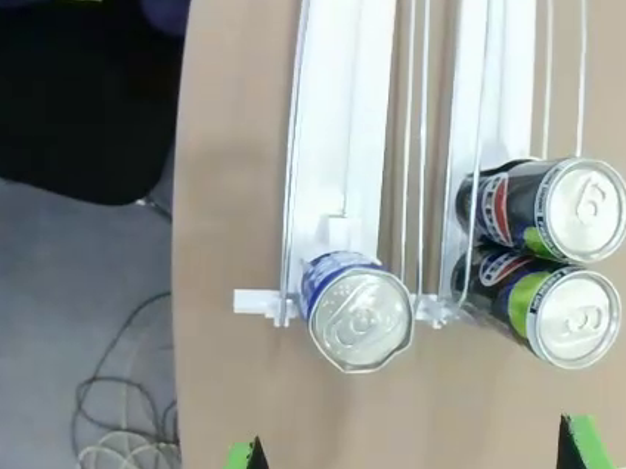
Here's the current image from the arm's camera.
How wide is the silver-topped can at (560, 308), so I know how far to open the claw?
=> 47 millimeters
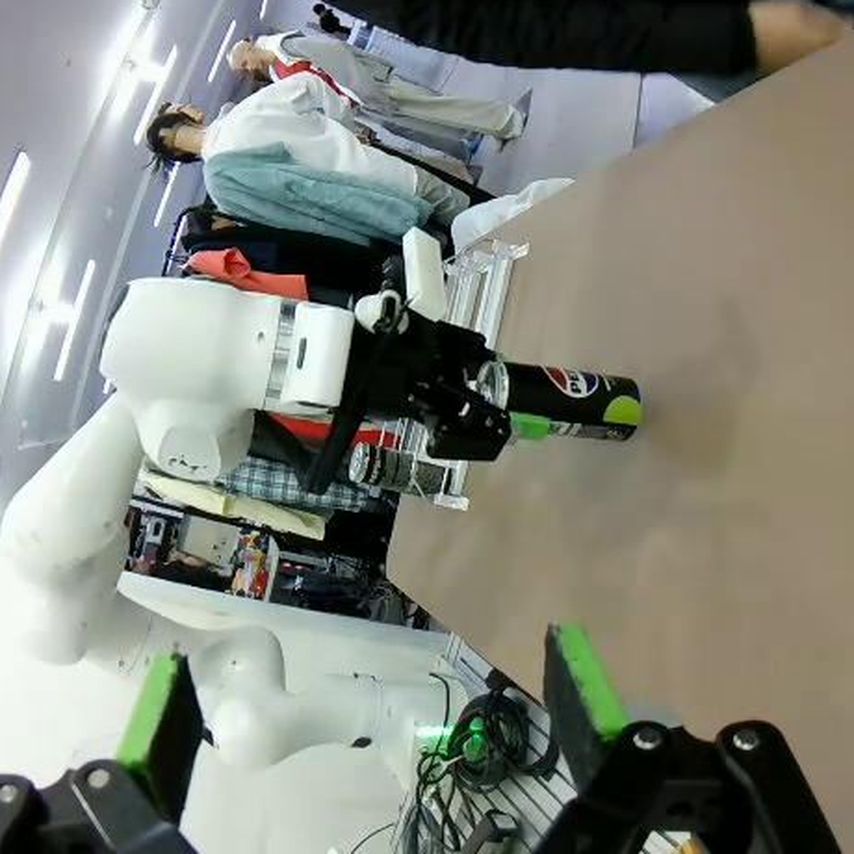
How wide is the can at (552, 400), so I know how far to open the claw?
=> 57 millimeters
